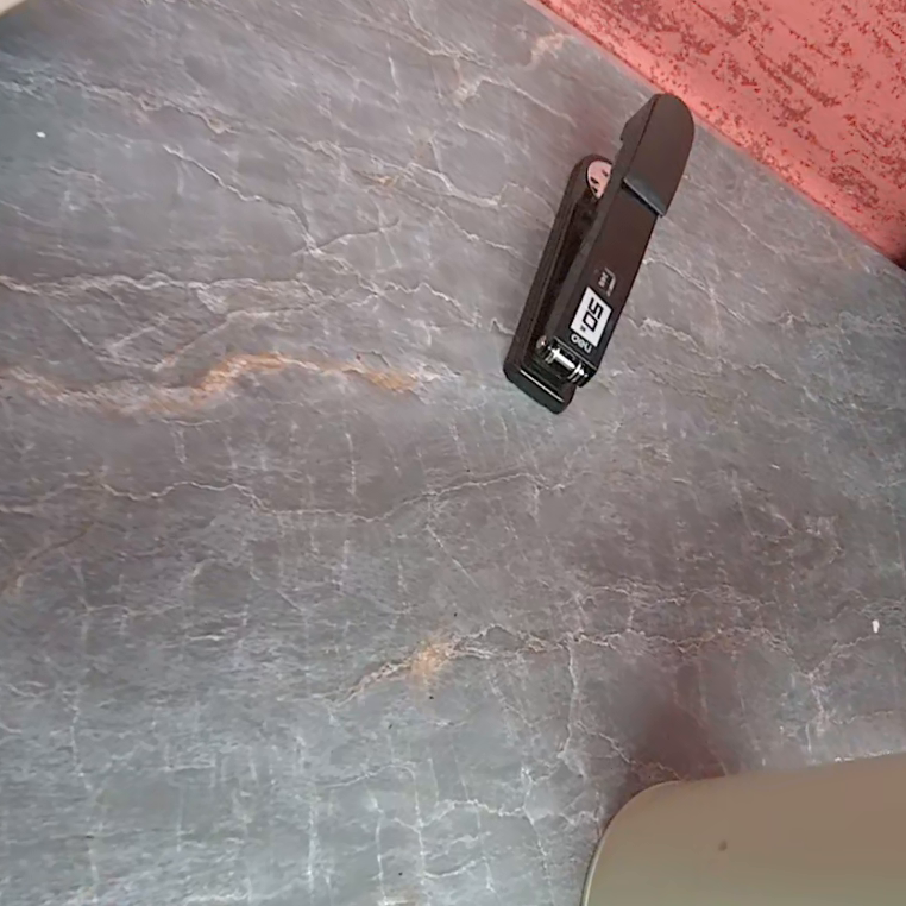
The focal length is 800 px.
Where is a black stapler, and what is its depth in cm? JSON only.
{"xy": [616, 192], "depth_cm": 34.8}
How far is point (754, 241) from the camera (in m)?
0.494
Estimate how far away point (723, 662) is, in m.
0.360
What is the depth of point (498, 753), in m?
0.281
